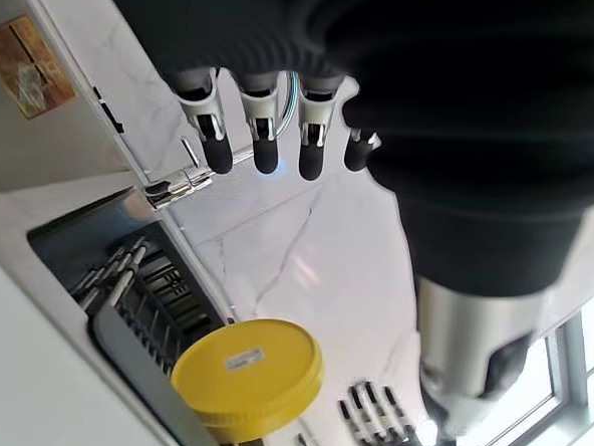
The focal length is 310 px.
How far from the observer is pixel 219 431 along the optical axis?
0.30m

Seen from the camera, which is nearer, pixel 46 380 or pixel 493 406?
pixel 493 406

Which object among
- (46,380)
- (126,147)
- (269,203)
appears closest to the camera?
(46,380)

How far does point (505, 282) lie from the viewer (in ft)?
0.20

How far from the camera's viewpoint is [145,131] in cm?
60.1

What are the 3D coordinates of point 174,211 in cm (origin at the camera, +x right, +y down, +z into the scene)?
(-24.6, -2.2, 64.2)

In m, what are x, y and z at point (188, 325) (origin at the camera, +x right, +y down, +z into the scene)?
(-0.182, 0.173, 0.528)

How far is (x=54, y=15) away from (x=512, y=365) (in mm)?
736

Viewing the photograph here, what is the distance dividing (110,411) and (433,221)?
0.618ft

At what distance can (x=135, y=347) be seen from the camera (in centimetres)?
19.7

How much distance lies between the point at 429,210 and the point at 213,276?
26.59 inches

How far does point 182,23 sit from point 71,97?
514 mm

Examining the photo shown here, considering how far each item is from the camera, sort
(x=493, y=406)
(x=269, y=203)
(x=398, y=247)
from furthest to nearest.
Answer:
(x=398, y=247), (x=269, y=203), (x=493, y=406)

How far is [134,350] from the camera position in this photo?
7.69 inches

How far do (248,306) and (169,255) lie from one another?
0.29 metres

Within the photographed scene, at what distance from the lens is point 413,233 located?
0.07 metres

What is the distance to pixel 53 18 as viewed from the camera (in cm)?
53.1

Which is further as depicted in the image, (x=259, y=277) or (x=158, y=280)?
(x=259, y=277)

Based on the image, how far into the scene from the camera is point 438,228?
6.0 cm

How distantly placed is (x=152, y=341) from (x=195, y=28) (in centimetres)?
44.8

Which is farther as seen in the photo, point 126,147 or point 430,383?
point 126,147

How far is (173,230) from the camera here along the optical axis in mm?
598

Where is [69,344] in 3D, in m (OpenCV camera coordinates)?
(-0.115, 0.061, 0.162)
